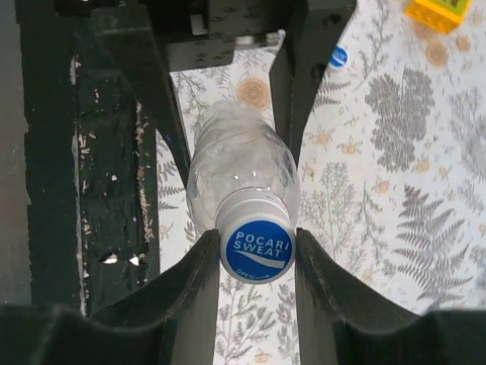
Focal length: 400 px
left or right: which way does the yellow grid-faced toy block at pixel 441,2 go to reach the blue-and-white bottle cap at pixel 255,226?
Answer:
left
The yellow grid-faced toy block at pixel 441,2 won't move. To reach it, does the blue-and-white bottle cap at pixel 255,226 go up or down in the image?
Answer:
up
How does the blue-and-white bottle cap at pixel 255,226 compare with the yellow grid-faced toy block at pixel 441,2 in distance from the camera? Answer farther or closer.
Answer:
closer
